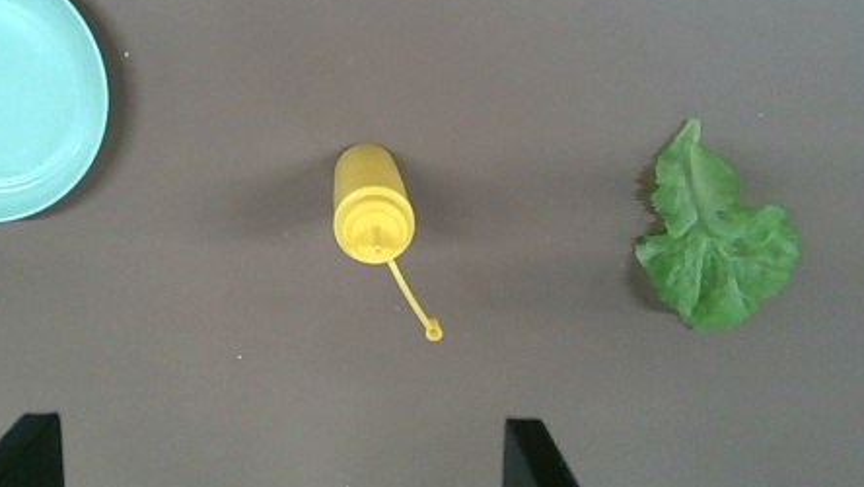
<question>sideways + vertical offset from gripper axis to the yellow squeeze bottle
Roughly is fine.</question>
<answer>Right 3 cm; up 0 cm.</answer>
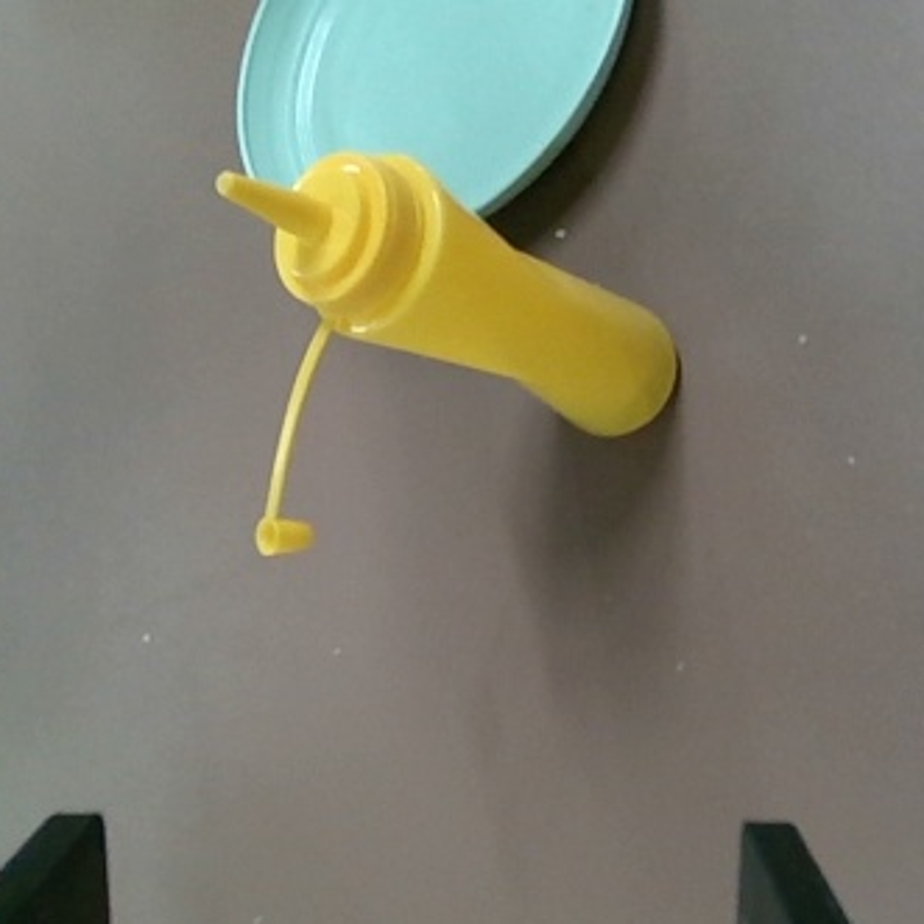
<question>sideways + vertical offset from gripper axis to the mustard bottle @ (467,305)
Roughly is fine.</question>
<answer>Right 0 cm; up 8 cm.</answer>
